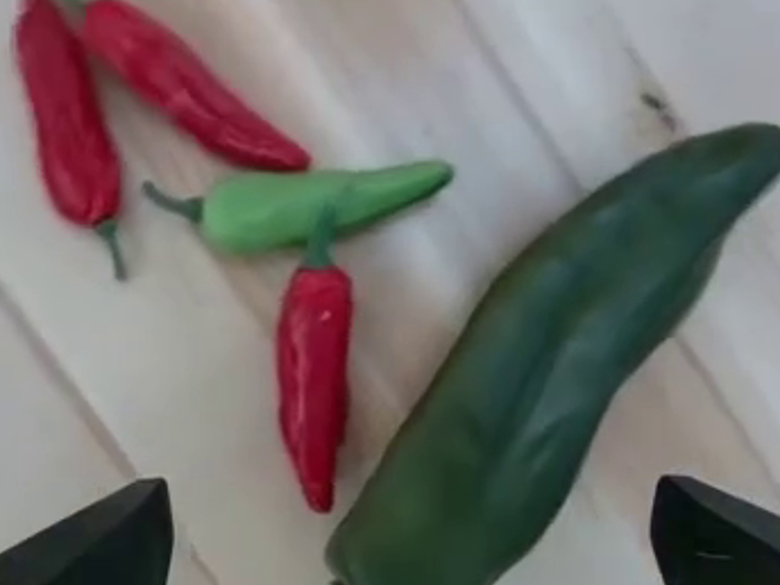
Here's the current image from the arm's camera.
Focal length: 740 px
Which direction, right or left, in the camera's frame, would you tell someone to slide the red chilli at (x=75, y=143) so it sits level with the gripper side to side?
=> right
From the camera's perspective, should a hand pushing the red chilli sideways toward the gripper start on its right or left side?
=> left
